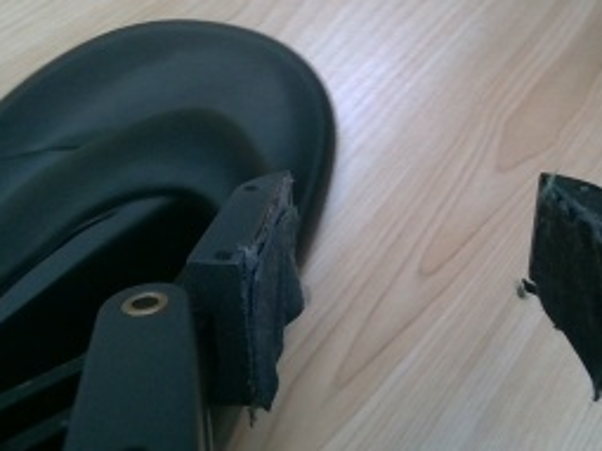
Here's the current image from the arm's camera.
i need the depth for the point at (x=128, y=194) 5.4 inches
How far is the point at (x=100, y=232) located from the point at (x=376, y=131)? 4.6 inches
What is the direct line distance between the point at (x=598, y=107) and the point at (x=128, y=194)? 8.1 inches
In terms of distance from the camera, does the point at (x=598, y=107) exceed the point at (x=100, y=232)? Yes
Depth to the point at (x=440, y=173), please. 8.0 inches
